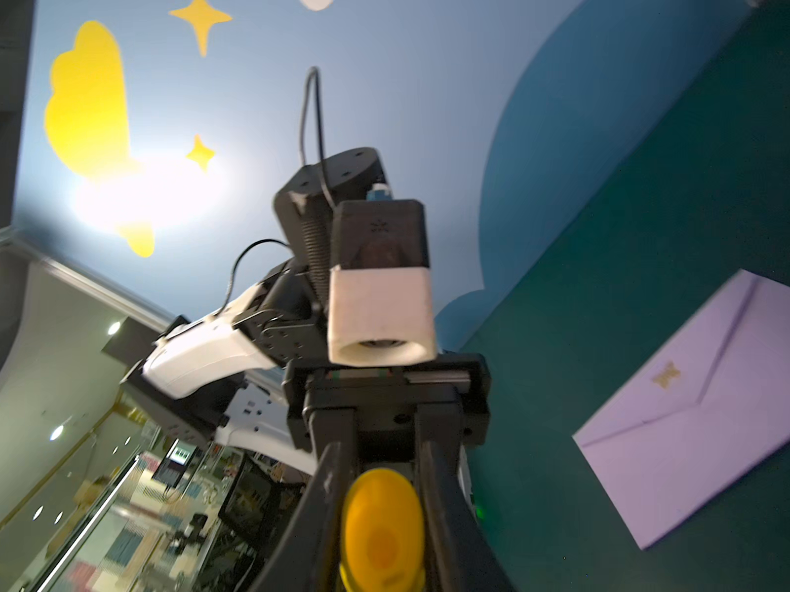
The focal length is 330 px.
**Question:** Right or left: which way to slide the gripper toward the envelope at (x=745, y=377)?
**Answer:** right

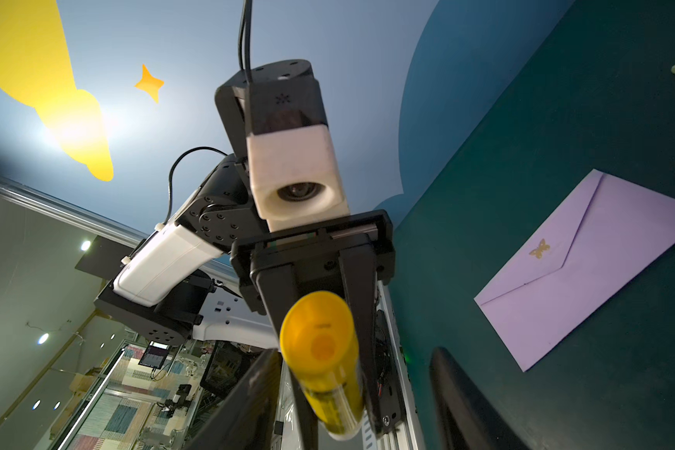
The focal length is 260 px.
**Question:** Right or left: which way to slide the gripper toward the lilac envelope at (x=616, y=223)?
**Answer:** right

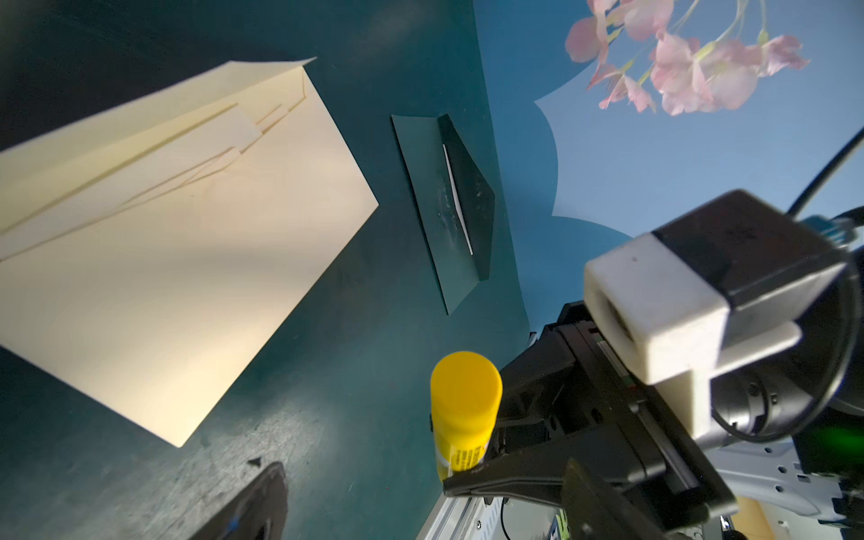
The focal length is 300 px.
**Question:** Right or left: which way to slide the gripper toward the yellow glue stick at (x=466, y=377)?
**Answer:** right

